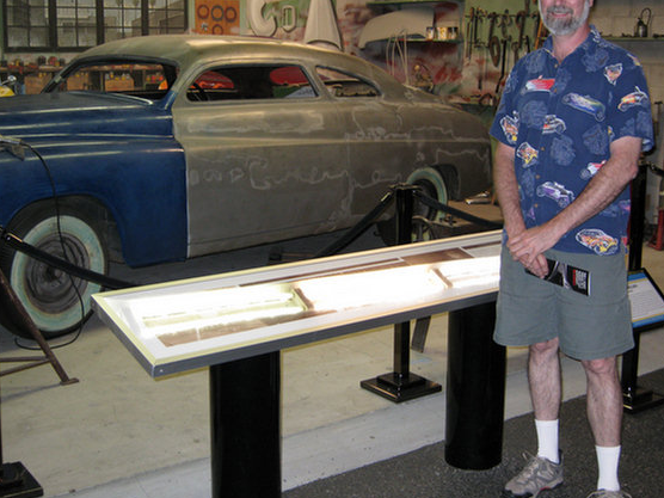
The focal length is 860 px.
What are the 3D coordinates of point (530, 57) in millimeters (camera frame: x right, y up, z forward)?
(701, 674, 2974)

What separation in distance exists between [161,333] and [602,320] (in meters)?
1.44

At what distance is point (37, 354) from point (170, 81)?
2.18 metres

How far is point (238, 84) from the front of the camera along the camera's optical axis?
6.80m

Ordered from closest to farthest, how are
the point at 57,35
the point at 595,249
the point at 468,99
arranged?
the point at 595,249
the point at 468,99
the point at 57,35

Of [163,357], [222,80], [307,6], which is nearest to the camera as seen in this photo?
[163,357]

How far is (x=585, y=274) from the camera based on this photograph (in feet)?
9.32

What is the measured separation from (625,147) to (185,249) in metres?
3.45

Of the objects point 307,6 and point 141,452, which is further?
point 307,6

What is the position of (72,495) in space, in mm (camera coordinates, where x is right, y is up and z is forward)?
(-959, -909, 3240)

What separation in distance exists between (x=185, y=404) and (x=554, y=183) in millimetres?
2215

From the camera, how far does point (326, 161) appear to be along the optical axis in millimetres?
6238

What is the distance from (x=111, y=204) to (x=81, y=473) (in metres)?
2.17

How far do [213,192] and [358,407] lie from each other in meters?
2.07

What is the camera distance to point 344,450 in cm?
364

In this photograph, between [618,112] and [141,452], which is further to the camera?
[141,452]

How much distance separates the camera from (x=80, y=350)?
16.3 ft

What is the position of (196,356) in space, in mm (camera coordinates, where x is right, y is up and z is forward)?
(-380, -302, 2437)

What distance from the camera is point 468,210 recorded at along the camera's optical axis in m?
5.90

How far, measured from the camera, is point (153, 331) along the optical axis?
264cm

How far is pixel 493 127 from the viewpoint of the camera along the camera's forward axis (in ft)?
10.4

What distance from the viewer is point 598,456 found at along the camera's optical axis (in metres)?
2.98

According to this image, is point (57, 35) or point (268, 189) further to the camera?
point (57, 35)
